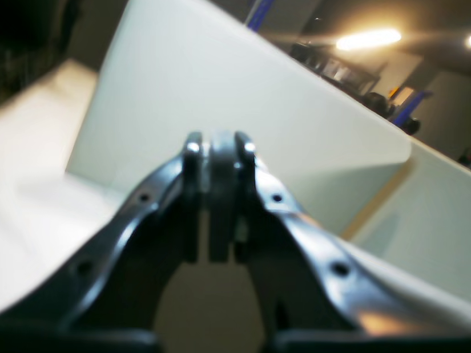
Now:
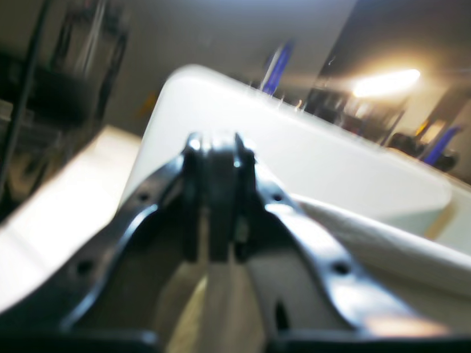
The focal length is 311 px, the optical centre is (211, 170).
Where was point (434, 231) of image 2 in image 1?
[391, 186]
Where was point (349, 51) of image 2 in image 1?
[334, 6]
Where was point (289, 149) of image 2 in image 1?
[260, 91]
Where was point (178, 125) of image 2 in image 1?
[141, 54]
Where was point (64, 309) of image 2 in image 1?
on the gripper
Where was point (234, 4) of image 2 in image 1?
out of view
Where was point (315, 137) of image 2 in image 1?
[288, 80]
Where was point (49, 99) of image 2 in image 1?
out of view
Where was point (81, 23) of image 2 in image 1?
out of view
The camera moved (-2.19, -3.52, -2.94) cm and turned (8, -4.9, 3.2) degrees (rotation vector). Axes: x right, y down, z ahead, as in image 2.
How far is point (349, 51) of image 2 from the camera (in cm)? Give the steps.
Match in image 1: (334, 6)
Lens distortion: small
With the camera's turn undone = (334, 6) rotated by (-8, 4.9, -3.2) degrees = (349, 46)
Disparity in y = 46 - 51 = -5 px, too small to triangulate
Depth by eye: about 312.0 cm
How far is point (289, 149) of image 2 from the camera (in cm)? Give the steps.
Match in image 1: (260, 91)
Lens distortion: small
With the camera's turn undone = (260, 91) rotated by (-8, 4.9, -3.2) degrees = (283, 132)
Disparity in y = 132 - 149 = -17 px
Pixels from centre = 132 - 170 = -38 px
Depth = (focal length * move down - pixels from centre * move ahead) / disparity = (311 * (-3.52) - (-38) * (-2.94)) / (-17) = (-1094.72 - 111.72) / (-17) = -1206.44 / (-17) = 71.0 cm
